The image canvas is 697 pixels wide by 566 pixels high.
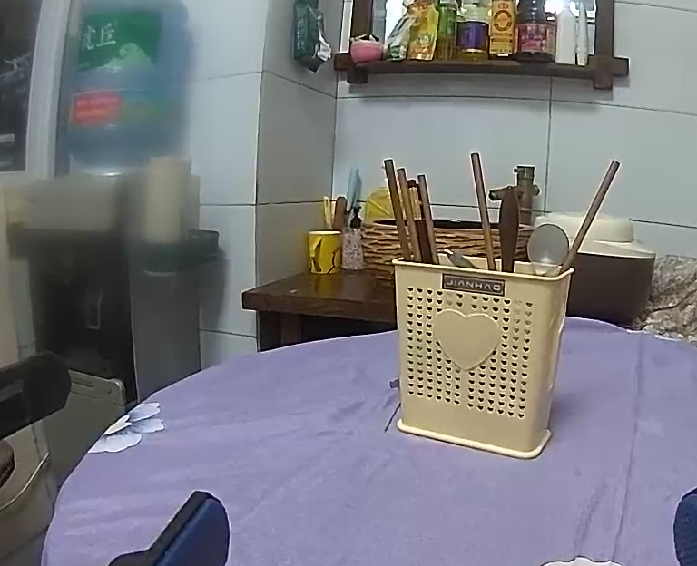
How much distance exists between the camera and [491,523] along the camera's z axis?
33.9cm

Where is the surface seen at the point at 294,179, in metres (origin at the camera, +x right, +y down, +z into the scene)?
(-0.138, -0.258, 1.375)

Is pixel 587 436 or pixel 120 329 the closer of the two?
pixel 587 436

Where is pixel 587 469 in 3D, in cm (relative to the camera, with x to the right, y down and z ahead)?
(18.9, 15.0, 40.2)

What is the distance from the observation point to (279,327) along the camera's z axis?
1301 mm

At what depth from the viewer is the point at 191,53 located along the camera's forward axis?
4.039 ft

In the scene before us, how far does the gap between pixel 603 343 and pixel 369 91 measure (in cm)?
105.3

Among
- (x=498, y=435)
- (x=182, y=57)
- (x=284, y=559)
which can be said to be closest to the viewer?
(x=284, y=559)

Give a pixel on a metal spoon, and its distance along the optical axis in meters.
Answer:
(548, 248), 0.452 meters

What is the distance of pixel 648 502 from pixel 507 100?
48.24 inches

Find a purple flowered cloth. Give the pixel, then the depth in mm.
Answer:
(360, 476), 412 mm

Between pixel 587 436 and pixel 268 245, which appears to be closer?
pixel 587 436

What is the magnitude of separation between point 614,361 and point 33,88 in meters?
1.397

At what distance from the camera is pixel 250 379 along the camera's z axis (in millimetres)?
621

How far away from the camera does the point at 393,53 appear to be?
1.353 m

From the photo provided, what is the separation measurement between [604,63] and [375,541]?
1285 mm

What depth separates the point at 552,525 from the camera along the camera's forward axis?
0.332m

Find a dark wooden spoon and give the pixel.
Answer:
[507, 222]

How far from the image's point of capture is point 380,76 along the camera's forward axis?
148.7 cm

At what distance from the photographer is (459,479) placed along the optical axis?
402 mm
